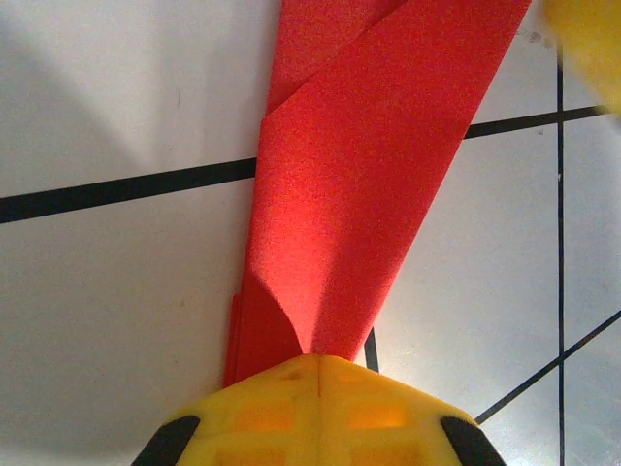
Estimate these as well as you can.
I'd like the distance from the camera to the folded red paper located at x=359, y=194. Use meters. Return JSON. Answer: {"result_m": 0.092}
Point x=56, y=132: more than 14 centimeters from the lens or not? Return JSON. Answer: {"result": false}
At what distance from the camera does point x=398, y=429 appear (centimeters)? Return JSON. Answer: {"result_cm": 6.2}
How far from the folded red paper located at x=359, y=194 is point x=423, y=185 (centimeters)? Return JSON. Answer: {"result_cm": 2.1}
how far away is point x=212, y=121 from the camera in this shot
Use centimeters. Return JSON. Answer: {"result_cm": 7.6}
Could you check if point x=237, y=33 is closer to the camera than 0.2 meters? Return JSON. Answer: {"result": true}
